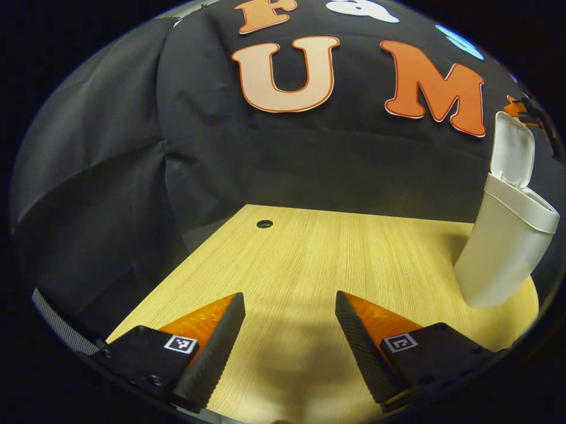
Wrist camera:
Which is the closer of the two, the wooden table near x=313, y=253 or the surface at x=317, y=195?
the wooden table near x=313, y=253

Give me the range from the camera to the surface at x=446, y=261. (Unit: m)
0.328 metres

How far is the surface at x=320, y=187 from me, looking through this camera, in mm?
539 millimetres

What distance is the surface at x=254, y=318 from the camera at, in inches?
10.1 inches

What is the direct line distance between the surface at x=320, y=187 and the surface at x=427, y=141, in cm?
35.4 centimetres

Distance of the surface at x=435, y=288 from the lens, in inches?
10.4 inches

